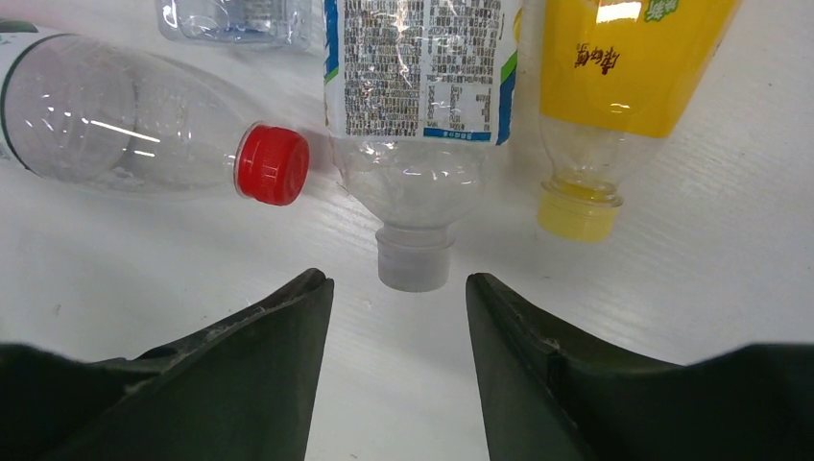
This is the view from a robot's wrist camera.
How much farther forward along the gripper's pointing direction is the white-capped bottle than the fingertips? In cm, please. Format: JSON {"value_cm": 2.3}
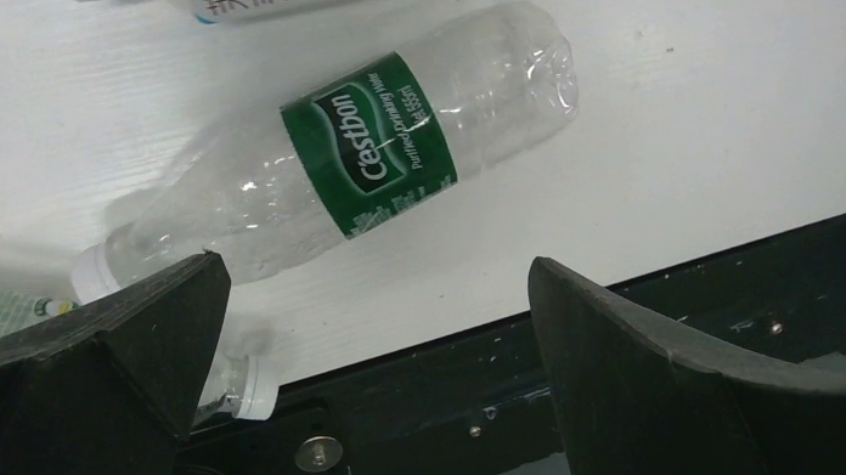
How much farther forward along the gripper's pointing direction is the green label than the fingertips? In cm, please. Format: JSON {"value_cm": 6.5}
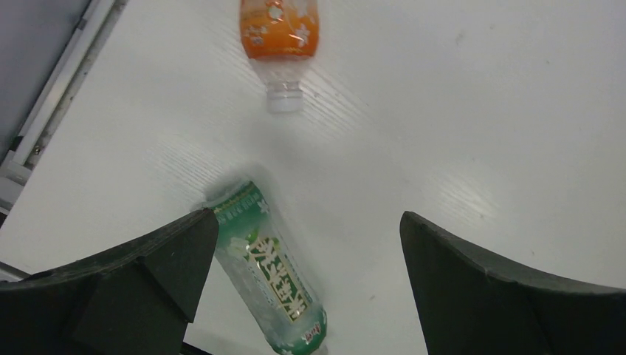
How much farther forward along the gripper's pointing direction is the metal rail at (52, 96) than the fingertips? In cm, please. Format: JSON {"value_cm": 16.6}
